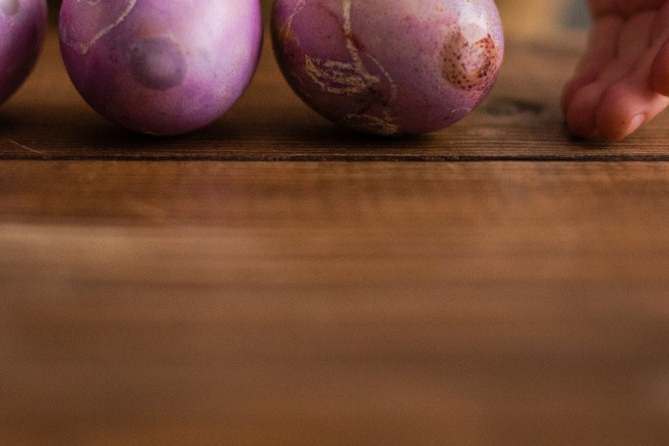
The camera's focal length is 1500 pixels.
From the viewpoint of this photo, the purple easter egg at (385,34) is 32.8 cm away.
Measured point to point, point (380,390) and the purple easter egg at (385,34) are 10.7 cm apart.
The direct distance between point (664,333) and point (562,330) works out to 1.7 cm.
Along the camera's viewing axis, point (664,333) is 25.3 cm out.
